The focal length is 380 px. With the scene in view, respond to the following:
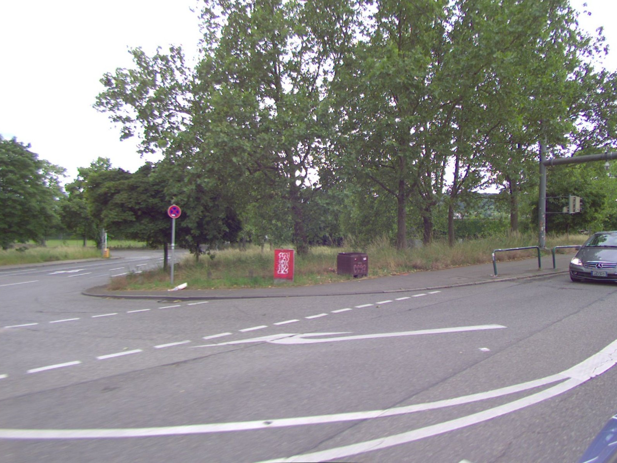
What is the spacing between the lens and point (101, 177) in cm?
1665

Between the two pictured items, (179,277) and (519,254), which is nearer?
(179,277)

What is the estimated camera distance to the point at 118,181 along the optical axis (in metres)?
16.1

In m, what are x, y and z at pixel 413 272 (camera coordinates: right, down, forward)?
(3.67, 1.38, 13.31)

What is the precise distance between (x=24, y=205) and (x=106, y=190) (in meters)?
26.2

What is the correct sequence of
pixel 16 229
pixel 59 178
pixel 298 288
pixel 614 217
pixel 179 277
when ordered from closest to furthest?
pixel 298 288
pixel 179 277
pixel 16 229
pixel 614 217
pixel 59 178

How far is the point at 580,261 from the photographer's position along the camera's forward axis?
11.7 meters

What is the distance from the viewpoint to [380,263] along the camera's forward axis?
14.1 m

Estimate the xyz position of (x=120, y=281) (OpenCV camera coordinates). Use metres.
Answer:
(-7.17, 1.82, 14.79)

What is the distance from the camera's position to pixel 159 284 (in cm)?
1304

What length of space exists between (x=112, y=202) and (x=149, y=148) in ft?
8.81

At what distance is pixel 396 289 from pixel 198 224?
1036 cm

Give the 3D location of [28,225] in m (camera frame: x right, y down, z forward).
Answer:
(-25.67, -0.58, 35.67)

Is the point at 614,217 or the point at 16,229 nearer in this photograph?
the point at 16,229

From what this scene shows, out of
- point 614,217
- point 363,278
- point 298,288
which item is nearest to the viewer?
point 298,288

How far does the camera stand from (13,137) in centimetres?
3601

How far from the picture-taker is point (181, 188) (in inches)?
530

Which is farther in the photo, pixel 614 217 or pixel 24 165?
pixel 614 217

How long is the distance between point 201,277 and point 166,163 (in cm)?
450

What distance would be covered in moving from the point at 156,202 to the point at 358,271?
887 centimetres

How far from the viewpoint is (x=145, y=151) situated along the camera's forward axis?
16.2 meters

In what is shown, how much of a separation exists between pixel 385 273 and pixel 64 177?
75.6 m

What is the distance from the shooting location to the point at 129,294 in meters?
11.7
